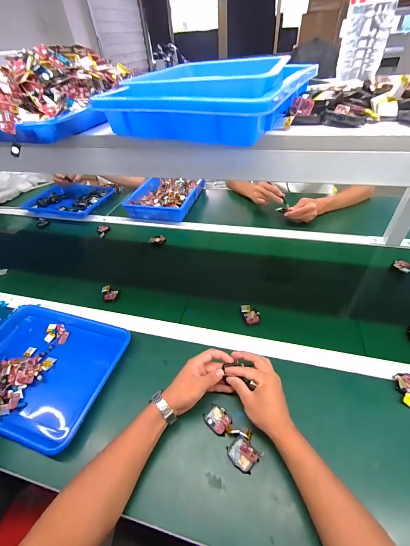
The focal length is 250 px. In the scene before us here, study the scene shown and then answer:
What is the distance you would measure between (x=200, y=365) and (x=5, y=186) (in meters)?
1.224

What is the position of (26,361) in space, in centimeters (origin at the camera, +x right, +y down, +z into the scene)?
(-37.7, 18.8, 53.4)

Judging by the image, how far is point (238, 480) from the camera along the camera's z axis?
39.0 centimetres

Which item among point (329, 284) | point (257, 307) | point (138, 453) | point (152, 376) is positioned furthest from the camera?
point (329, 284)

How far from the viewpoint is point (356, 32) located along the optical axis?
16.33 inches

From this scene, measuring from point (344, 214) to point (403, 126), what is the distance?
2.254 ft

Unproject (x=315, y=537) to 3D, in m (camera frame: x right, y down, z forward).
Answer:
(0.147, 0.353, 0.337)

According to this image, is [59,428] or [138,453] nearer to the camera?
[138,453]

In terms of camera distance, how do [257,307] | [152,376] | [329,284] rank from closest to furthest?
1. [152,376]
2. [257,307]
3. [329,284]

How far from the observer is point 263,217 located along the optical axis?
968mm

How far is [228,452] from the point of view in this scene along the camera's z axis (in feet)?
1.355

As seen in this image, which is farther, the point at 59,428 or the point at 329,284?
the point at 329,284

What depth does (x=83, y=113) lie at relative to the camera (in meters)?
0.329

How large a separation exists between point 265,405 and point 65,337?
1.548 feet

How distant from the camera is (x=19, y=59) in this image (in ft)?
1.166

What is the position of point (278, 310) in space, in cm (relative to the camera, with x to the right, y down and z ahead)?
(17.9, 9.2, 61.3)

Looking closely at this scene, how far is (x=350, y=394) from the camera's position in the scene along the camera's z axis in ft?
1.595

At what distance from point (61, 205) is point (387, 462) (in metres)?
1.234

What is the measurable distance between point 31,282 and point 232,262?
67.9cm

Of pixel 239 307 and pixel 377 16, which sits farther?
pixel 239 307

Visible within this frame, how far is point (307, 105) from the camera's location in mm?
294

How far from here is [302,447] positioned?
0.361 metres

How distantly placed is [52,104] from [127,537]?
32.28 inches
